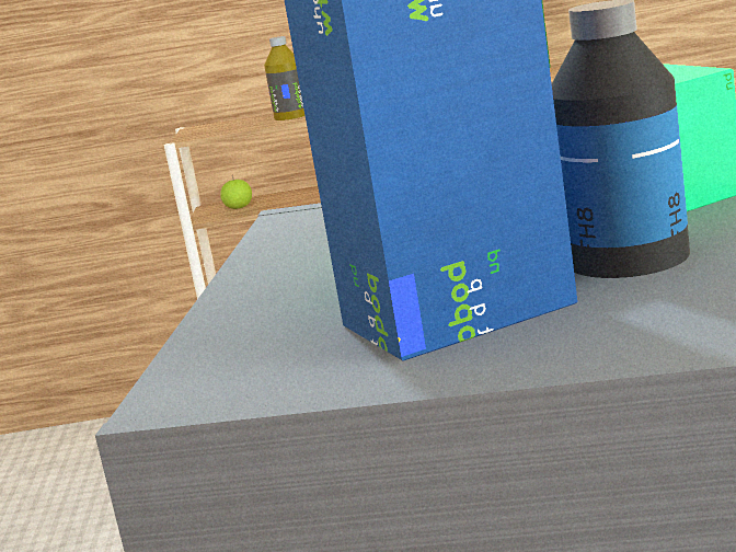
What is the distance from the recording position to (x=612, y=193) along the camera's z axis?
563 mm

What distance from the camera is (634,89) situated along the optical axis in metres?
0.550

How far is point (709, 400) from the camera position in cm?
46.4

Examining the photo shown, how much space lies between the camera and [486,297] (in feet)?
1.740

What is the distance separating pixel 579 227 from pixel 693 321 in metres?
0.089

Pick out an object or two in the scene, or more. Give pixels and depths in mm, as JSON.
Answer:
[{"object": "bottle", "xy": [619, 148], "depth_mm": 556}]

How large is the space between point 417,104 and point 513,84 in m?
0.045

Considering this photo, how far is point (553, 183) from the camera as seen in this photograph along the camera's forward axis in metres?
0.533

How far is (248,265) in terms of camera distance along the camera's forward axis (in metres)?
0.700

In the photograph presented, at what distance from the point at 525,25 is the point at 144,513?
0.831 ft

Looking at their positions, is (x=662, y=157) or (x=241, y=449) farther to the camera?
(x=662, y=157)

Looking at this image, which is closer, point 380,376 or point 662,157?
point 380,376

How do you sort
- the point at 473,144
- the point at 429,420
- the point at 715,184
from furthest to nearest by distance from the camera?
the point at 715,184, the point at 473,144, the point at 429,420

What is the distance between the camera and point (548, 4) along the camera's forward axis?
289.7cm

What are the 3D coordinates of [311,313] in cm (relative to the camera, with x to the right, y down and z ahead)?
(-2.7, 1.8, 60.0)

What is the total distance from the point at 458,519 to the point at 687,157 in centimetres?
26.1

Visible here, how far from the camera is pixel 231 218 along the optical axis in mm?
2302

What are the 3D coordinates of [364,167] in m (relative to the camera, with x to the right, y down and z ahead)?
(-0.002, -0.044, 0.500)
